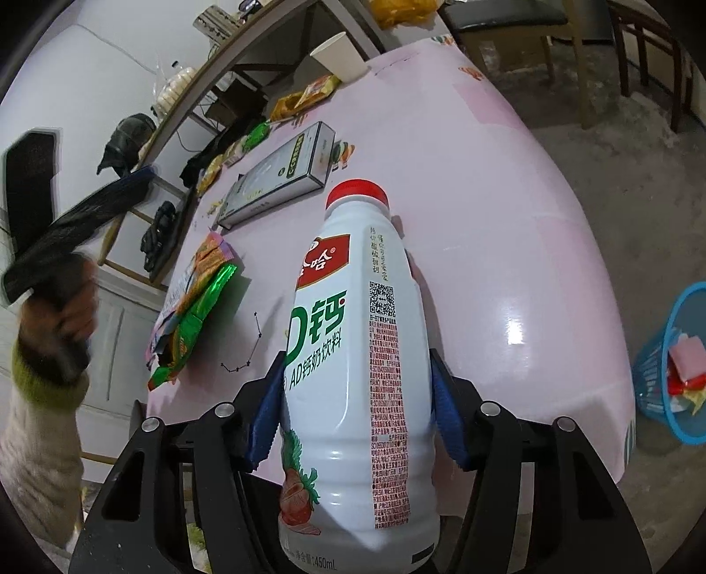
please estimate depth for the milk bottle at (353, 353)
approx. 8.5 cm
How do the pink tabletop at (485, 220) and the spot at (202, 229) compare, which is closer to the camera?
the pink tabletop at (485, 220)
depth of the spot at (411, 281)
approx. 11.6 cm
So is the spot at (262, 435) further from the camera than 10 cm, would you say? Reply YES or NO.
NO
Quick one: depth of the spot at (280, 403)?
approx. 9.2 cm
whether the spot at (166, 168) is farther from the viewer than the spot at (547, 266)
Reply YES or NO.
YES
